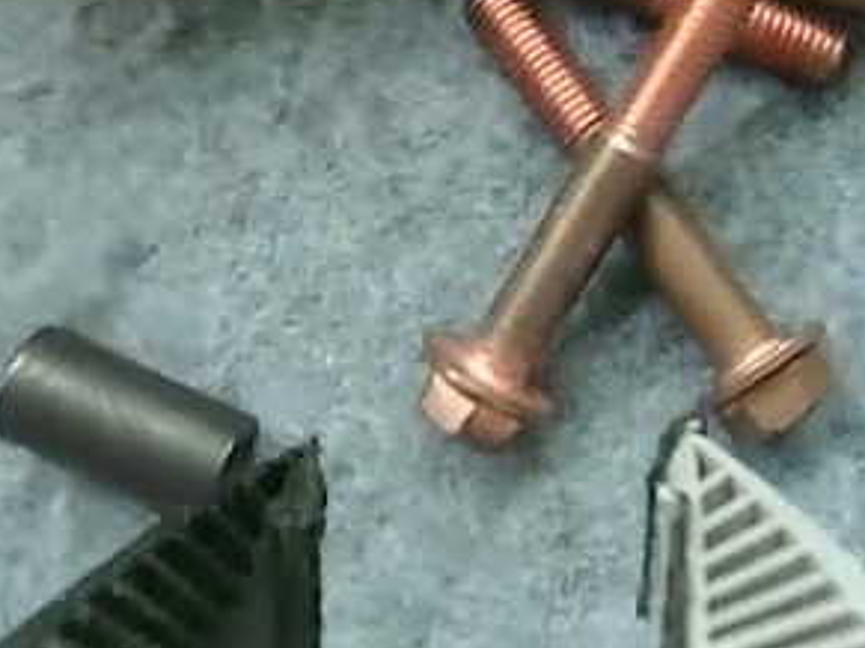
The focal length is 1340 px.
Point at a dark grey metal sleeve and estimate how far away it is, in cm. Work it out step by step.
Pixel: (96, 414)
Endpoints: (99, 477), (150, 370)
Size in the image = sqrt((150 - 99)^2 + (477 - 370)^2) = 119 px
Actual size: about 1.6 cm
Depth = focal length * actual size / size in the image = 1340 * 1.6 / 119 = 18.0 cm
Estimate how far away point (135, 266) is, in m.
0.20
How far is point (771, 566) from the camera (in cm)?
10.8
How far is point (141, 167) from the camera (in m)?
0.20
